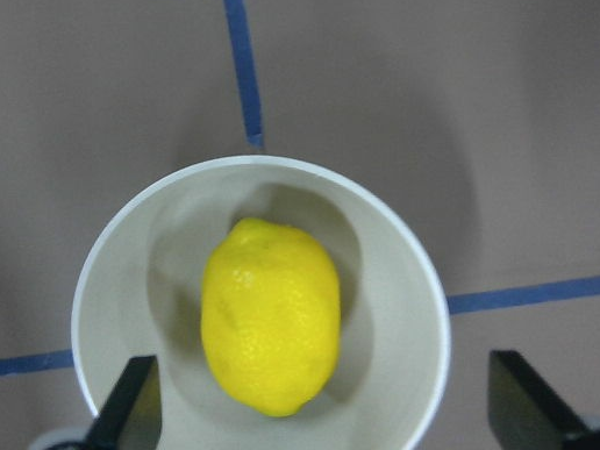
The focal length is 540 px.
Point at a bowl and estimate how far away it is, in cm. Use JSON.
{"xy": [136, 298], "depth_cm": 24.8}
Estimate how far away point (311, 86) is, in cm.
26.1
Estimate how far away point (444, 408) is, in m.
0.280
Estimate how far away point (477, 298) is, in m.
0.269
